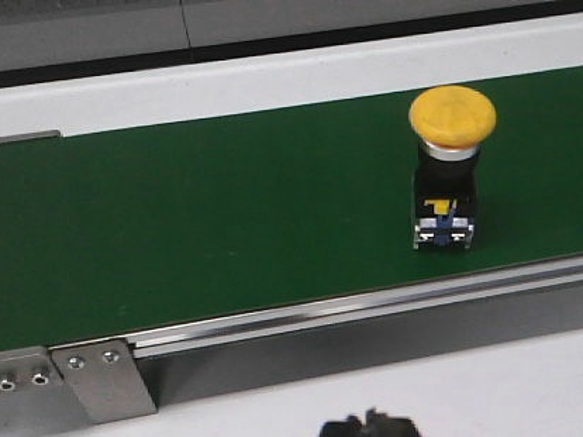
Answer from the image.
How much jaw opening does the larger bright yellow round button require, in centimeters? Roughly is fine. Tell me briefly.
=> 4 cm or so.
How far is the larger bright yellow round button from where the picture was taken, in centimeters? Roughly is fine. Tell me briefly.
=> About 31 cm.
